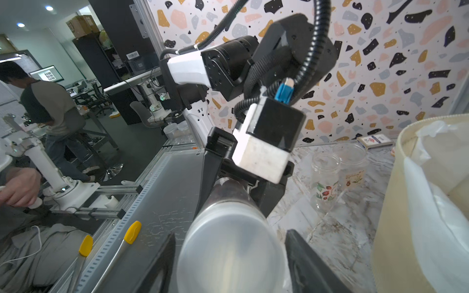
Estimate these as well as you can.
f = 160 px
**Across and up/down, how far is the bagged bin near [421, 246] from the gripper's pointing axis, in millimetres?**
It's 179 millimetres right and 62 millimetres down.

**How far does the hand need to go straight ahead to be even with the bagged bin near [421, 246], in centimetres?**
3.8 centimetres.

